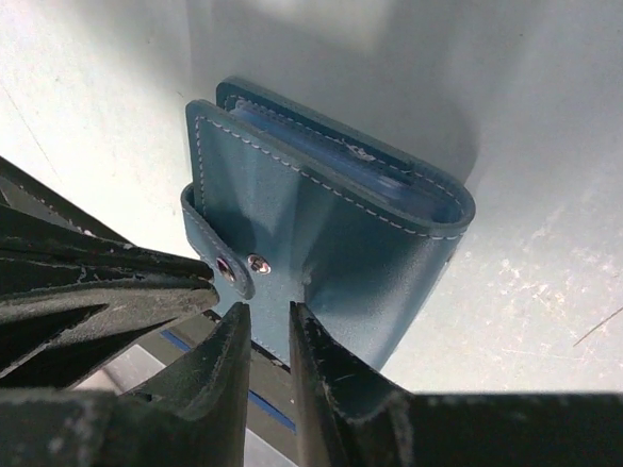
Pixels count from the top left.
Which way to the blue card holder at (328, 220) from the tool tip, left or right? Reply in plain English.
Right.
How far must I push the gripper forward so the fingertips line up with the silver snap at (259, 265) in m? No need to be exact. Reply in plain English.
The silver snap at (259, 265): 0.01 m.
Report the depth value at the blue card holder at (328, 220). Measure in m. No need to be exact. Reply in plain English.
The camera is 0.12 m from the blue card holder at (328, 220).
